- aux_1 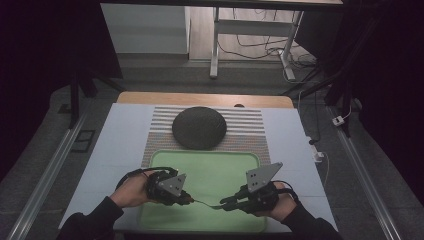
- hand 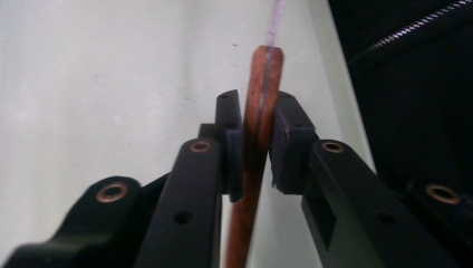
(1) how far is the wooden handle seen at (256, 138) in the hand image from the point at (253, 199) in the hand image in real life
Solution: I'd say 0.024 meters.
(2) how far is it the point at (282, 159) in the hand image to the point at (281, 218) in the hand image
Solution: About 0.082 meters apart.
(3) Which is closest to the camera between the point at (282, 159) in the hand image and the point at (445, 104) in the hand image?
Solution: That would be the point at (282, 159) in the hand image.
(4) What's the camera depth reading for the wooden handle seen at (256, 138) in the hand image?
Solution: 0.093 meters, roughly.
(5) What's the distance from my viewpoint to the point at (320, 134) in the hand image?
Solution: It's 0.162 meters away.
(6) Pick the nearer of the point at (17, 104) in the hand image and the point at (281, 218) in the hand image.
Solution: The point at (281, 218) in the hand image is closest.
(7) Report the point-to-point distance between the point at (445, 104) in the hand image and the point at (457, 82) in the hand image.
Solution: roughly 0.014 meters
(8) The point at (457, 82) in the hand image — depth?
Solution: The point at (457, 82) in the hand image sits about 0.145 meters away.
